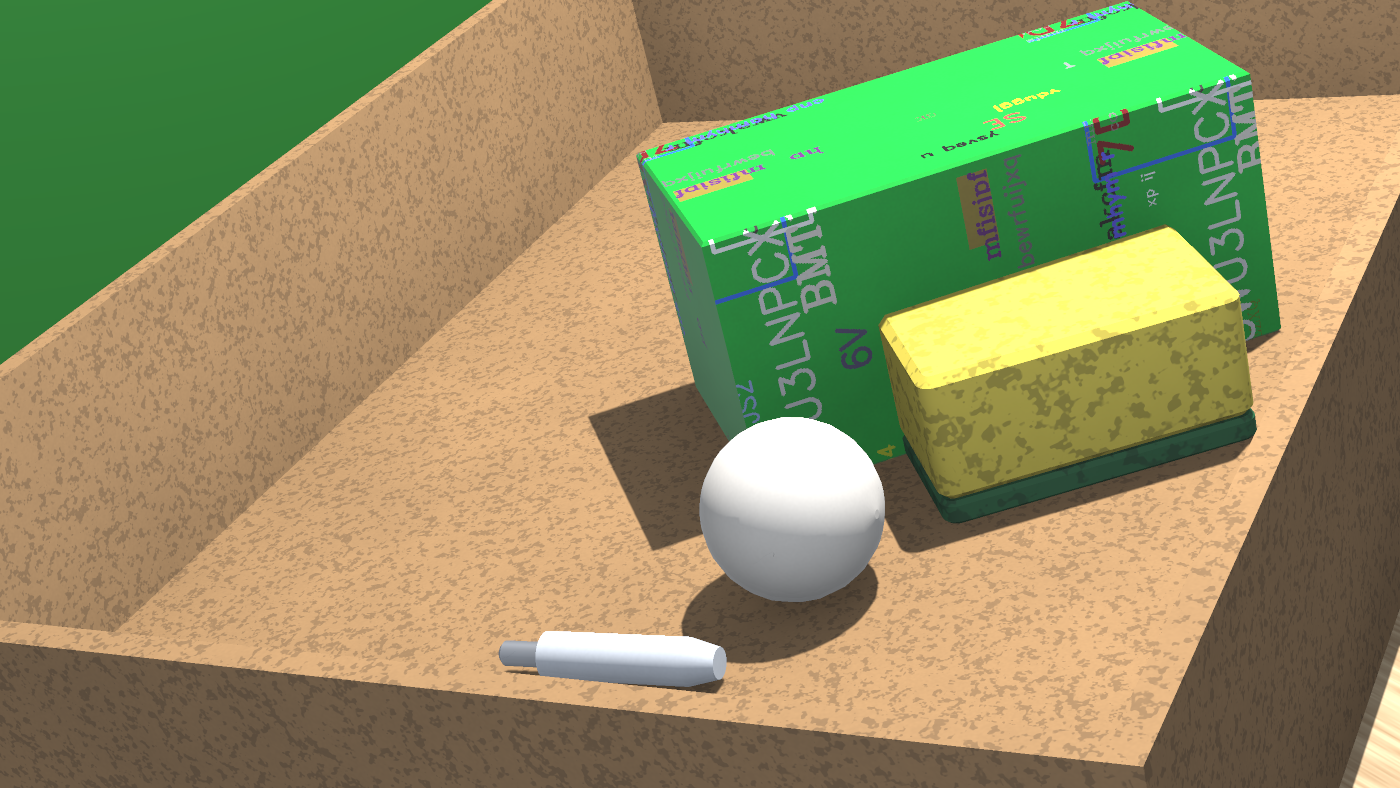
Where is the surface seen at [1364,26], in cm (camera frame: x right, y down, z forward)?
(19.1, -10.6, 64.3)

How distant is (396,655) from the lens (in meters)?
0.504

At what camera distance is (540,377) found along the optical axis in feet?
2.012

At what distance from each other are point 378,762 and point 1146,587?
0.173 meters

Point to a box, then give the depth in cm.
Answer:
(945, 205), 50.6 cm

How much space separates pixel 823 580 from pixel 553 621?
0.224 ft

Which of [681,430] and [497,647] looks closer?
[497,647]

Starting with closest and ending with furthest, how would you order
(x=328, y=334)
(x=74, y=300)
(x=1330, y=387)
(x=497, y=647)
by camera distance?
(x=1330, y=387) < (x=497, y=647) < (x=328, y=334) < (x=74, y=300)

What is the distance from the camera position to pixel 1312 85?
65.9 cm

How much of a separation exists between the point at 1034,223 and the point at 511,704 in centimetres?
21.6

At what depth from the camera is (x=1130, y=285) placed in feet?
1.636

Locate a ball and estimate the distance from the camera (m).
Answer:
(792, 509), 0.461 m

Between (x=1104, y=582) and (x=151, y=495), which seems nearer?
(x=1104, y=582)

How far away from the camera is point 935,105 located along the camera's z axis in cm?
53.7

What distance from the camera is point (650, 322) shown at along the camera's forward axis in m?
0.628

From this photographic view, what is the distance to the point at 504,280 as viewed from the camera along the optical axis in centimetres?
67.9

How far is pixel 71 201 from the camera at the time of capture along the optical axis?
1.056 metres

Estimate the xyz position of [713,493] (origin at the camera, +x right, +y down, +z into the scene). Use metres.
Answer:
(0.003, 0.021, 0.472)

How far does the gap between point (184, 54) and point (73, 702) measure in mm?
709
